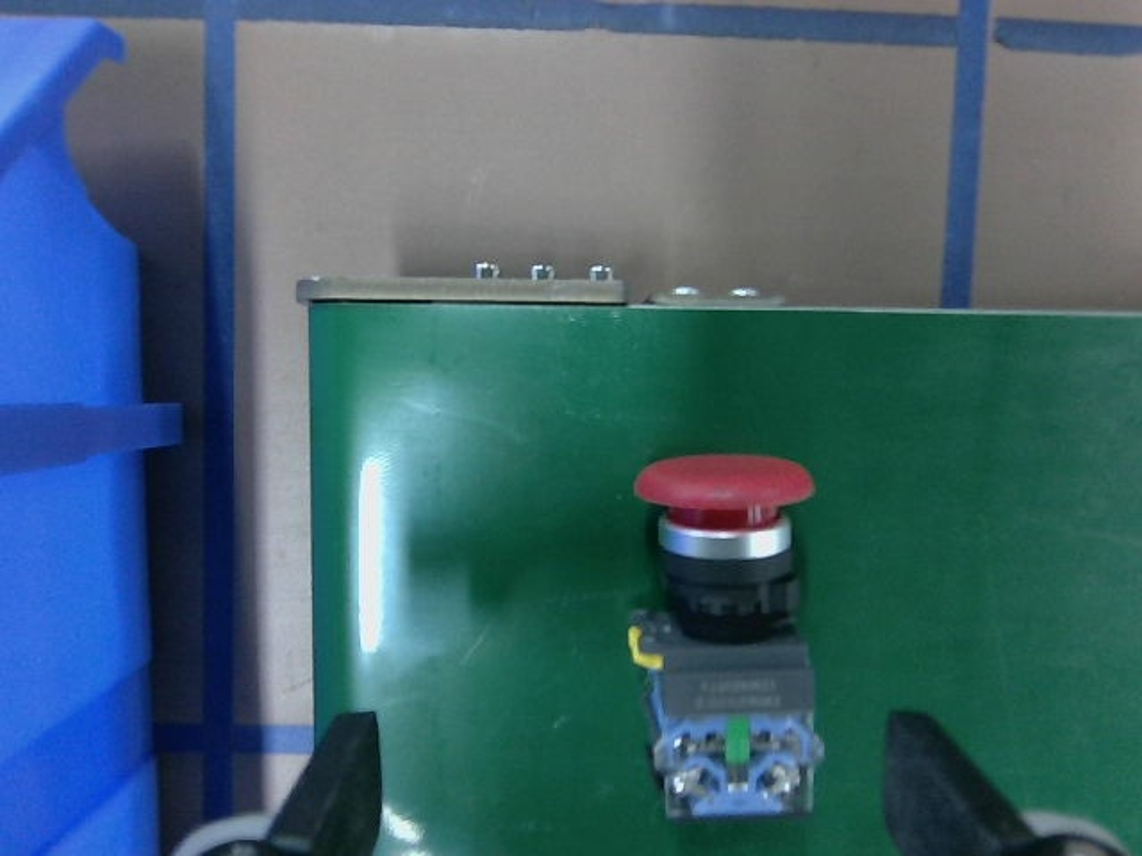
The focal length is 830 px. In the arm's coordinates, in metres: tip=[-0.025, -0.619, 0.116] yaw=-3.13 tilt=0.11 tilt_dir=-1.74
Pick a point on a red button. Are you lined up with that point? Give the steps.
Red button: at (707, 491)
Where the gripper would land: (622, 656)
Error right in the picture ≈ 0.019 m
Error up in the picture ≈ 0.043 m
Picture right, in the arm's axes = (cos(yaw), sin(yaw)) = (cos(-3.13), sin(-3.13)) = (-1.000, -0.012)
Picture up, in the arm's axes = (-sin(yaw), cos(yaw)) = (0.012, -1.000)
Move = error right * picture right + error up * picture up = 0.019 * (-1.000, -0.012) + 0.043 * (0.012, -1.000) = (-0.018, -0.043) m
Goal = tip + move = (-0.025, -0.619) + (-0.018, -0.043) = (-0.043, -0.662) m
Length of the move = sqrt((-0.018)^2 + (-0.043)^2) = 0.047 m
Lined up (within 0.02 m)? 0.047 >= 0.02, so no
